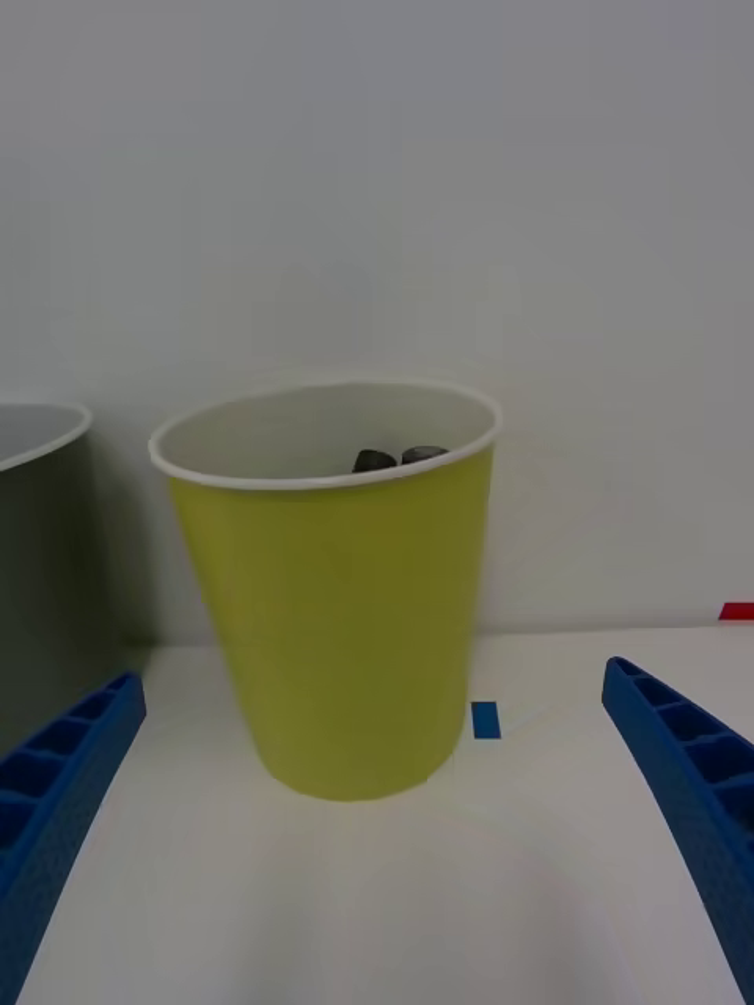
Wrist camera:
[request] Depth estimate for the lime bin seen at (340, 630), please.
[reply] 32.1 cm
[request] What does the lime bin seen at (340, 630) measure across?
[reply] 16.2 cm
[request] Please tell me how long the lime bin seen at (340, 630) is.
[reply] 28.2 cm
